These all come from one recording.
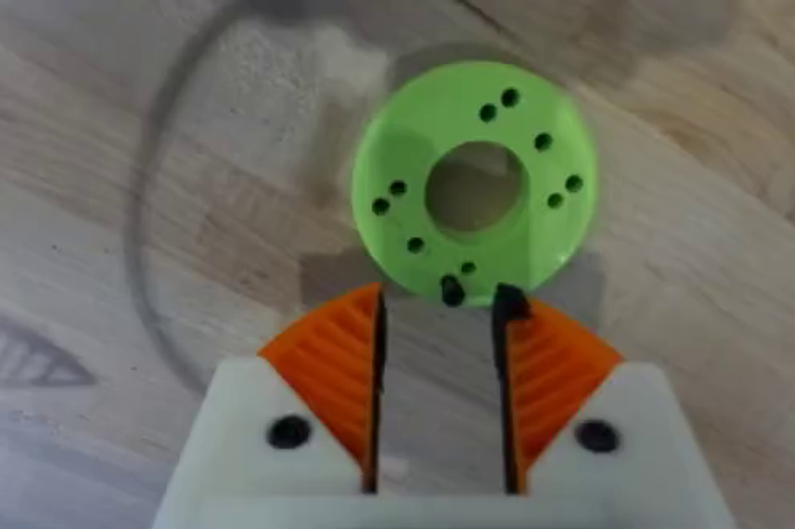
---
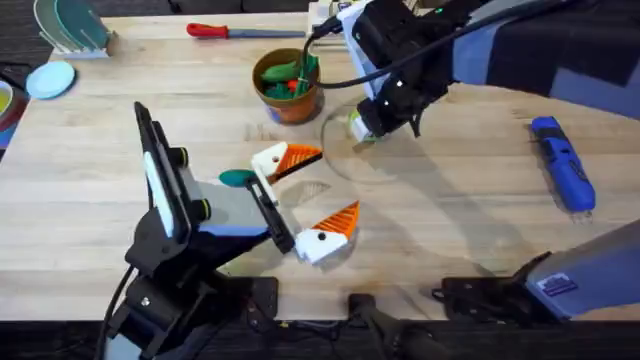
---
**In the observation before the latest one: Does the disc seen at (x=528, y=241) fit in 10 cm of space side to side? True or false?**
true

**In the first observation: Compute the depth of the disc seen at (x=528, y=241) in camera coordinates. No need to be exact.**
Somewhere near 21 cm.

